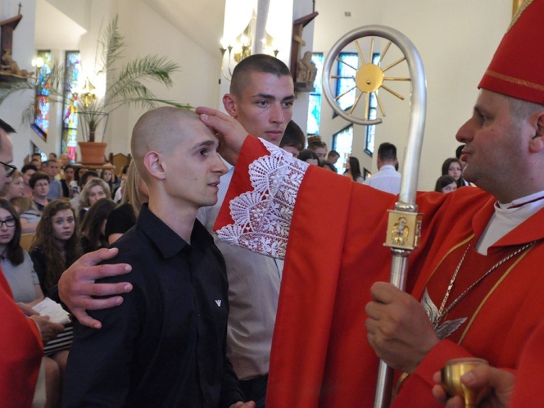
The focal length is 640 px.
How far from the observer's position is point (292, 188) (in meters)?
1.87

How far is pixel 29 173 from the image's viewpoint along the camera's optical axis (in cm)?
877

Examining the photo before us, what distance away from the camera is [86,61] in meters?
16.8

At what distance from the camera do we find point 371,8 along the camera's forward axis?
14.5 meters

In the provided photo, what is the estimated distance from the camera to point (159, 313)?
1.70 m

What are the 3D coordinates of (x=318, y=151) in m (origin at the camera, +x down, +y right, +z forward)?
(-0.63, 0.56, 7.75)

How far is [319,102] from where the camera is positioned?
1866 centimetres

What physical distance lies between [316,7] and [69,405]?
1500 cm

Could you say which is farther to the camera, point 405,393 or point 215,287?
point 215,287

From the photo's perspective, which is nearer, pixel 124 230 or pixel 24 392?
pixel 24 392

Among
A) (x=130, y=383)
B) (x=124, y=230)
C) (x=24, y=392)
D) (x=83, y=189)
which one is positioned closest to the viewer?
(x=130, y=383)

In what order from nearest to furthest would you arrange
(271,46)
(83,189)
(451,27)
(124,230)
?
(124,230) < (83,189) < (271,46) < (451,27)

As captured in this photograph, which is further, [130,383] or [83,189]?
[83,189]

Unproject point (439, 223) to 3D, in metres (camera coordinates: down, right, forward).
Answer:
(0.06, 0.50, 1.90)

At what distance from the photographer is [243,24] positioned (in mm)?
8472

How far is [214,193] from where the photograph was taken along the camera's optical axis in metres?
1.87

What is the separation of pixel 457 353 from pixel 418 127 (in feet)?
1.69

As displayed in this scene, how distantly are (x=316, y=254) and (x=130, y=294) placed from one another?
0.52 m

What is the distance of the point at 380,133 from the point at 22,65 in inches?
270

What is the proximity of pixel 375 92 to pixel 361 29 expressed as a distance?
6.4 inches

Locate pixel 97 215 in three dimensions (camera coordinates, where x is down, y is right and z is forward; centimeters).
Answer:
(8, -128, 473)

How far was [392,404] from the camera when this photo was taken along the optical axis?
61.4 inches

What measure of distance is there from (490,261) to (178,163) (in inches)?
35.4
